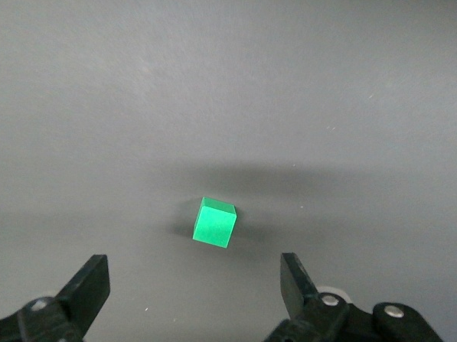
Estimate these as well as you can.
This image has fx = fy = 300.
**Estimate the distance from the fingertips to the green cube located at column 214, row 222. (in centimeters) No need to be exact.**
Something like 12 cm.

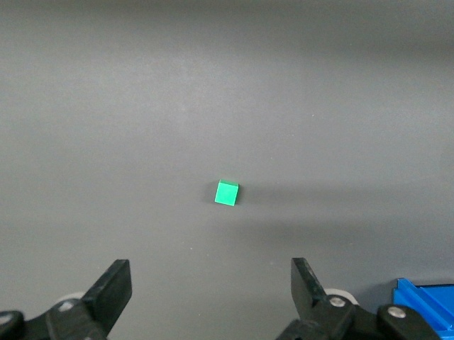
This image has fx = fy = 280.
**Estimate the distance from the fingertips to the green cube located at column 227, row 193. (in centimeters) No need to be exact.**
Something like 34 cm.

